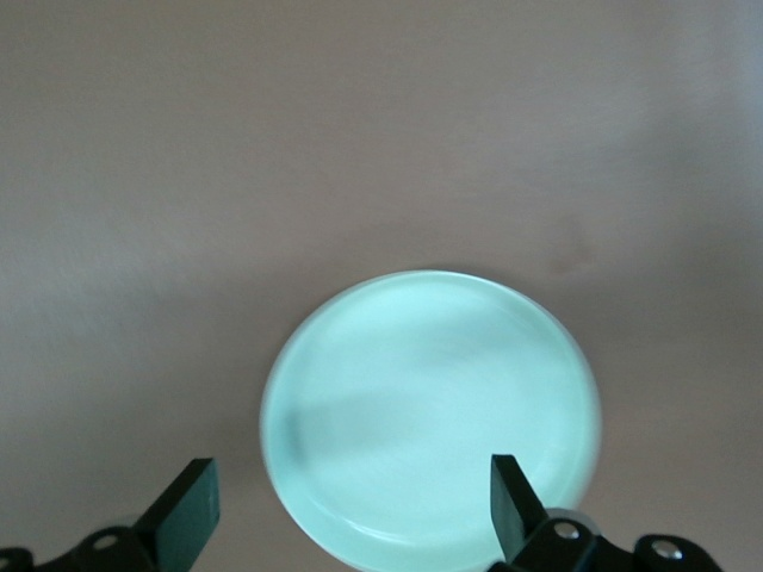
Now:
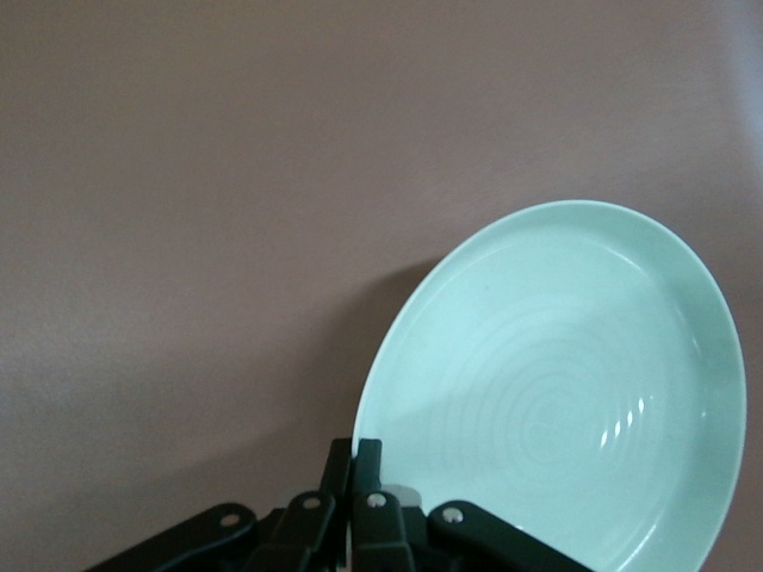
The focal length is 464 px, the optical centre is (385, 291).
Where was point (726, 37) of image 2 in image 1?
out of view
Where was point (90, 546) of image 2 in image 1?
[109, 444]
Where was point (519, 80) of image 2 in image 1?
[479, 53]
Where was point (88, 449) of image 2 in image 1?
[103, 373]
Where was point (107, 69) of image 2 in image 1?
[98, 52]
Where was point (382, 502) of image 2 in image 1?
on the gripper
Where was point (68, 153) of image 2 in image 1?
[71, 129]
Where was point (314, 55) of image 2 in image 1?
[279, 33]
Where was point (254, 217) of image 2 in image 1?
[227, 188]
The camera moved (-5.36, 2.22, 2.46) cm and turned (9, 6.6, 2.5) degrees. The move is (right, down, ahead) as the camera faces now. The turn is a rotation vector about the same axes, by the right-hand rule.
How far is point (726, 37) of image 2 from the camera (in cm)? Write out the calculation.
Match in image 1: out of view, so can't triangulate
Estimated depth: about 25.4 cm
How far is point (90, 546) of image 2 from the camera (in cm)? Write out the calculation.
Match in image 1: (109, 444)
Lens distortion: small
Without the rotation = (109, 444) rotated by (-9, -6.6, -2.5) degrees = (16, 563)
Parallax in x = 16 - 90 = -74 px
Pixels from centre = 16 - 385 = -369 px
Depth = (focal length * move right - pixels from centre * move ahead) / parallax = (464 * (-5.36) - (-369) * 2.46) / (-74) = (-2487.04 - (-907.74)) / (-74) = -1579.3 / (-74) = 21.3 cm
